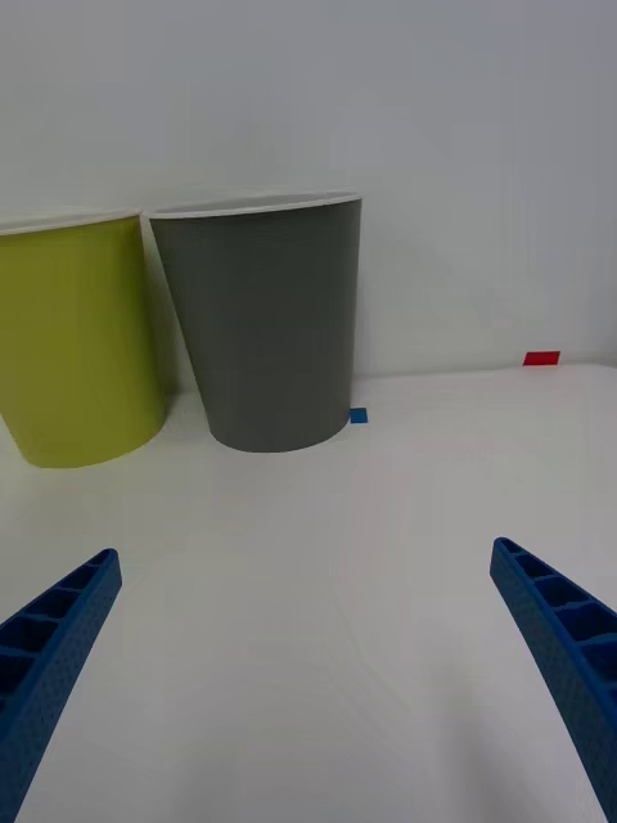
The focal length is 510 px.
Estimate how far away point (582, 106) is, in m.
0.494
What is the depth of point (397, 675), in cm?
28.1
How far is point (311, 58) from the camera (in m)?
0.504
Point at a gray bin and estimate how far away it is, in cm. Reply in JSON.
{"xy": [266, 315], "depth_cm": 45.3}
